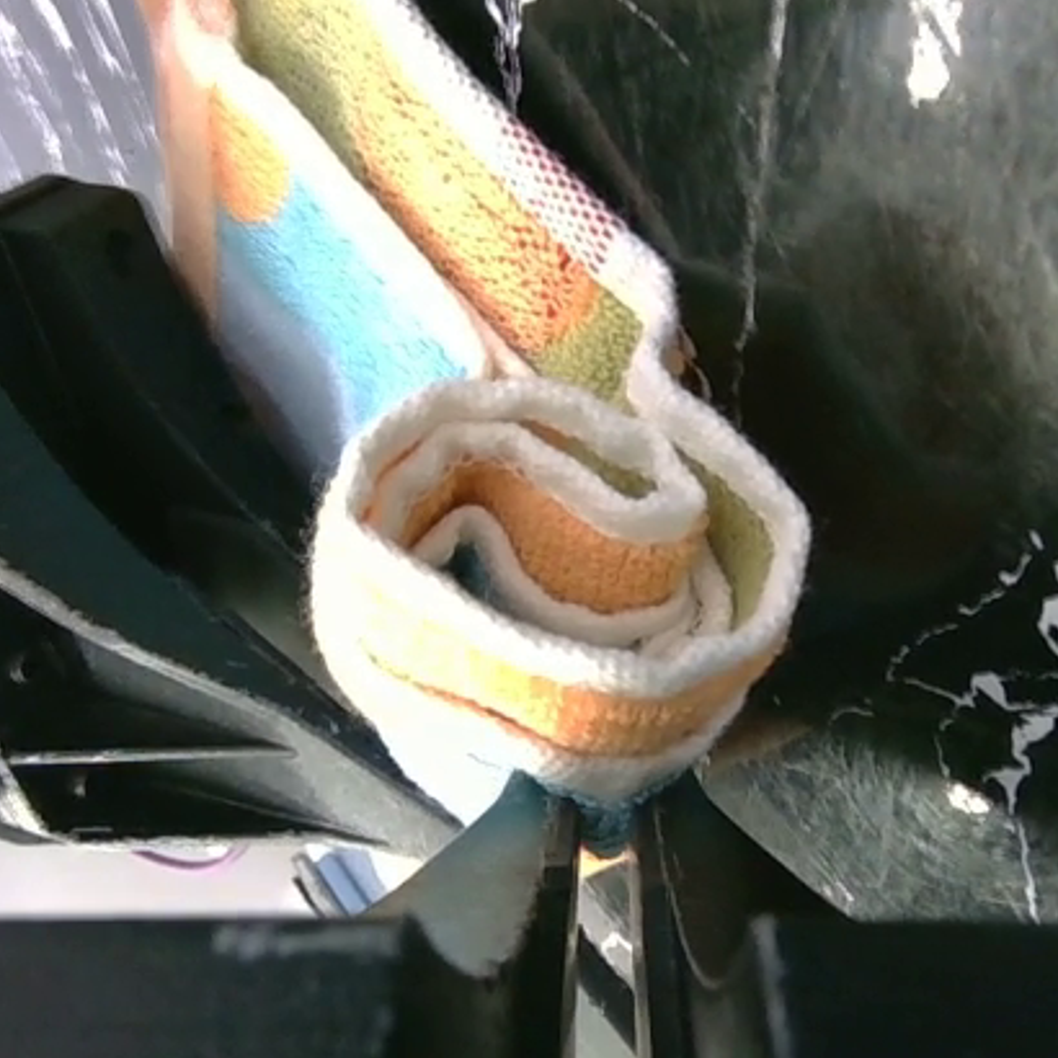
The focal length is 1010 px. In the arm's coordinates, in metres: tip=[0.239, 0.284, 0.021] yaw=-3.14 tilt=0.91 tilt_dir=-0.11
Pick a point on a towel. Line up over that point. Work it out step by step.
Towel: pixel (561, 556)
Where the gripper would land: (678, 691)
Gap right in the picture ≈ 0.007 m, after correcting for the viewing angle (in raw pixels, the point is left of the landing spot)
Gap up in the picture ≈ 0.046 m
Picture right, in the arm's axes = (cos(yaw), sin(yaw)) = (cos(-3.14), sin(-3.14)) = (-1.000, -0.002)
Picture up, in the arm's axes = (-sin(yaw), cos(yaw)) = (0.002, -1.000)
Move = gap right * picture right + gap up * picture up = 0.007 * (-1.000, -0.002) + 0.046 * (0.002, -1.000) = (-0.007, -0.046) m
Goal = tip + move = (0.239, 0.284) + (-0.007, -0.046) = (0.232, 0.238) m
Length of the move = sqrt((-0.007)^2 + (-0.046)^2) = 0.047 m
Lined up to begin with (within 0.02 m)? 0.047 >= 0.02, so no
